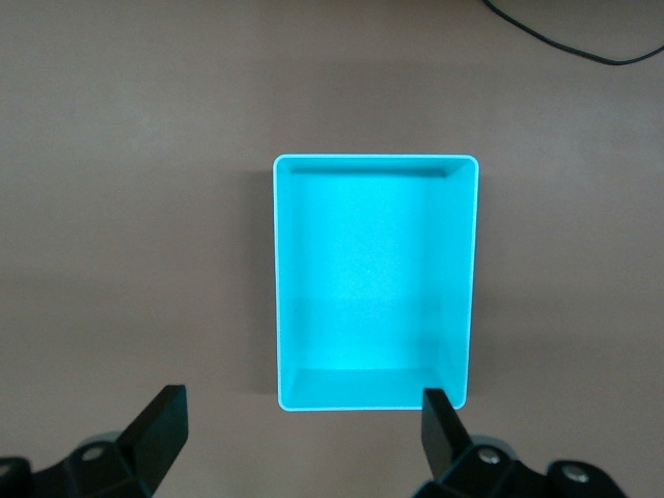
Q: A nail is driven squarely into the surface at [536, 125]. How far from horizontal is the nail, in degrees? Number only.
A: 90
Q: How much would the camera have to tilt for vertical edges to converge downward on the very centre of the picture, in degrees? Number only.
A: 8
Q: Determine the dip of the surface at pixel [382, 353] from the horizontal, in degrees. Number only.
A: 1
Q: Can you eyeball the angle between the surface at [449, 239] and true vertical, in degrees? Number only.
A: 10
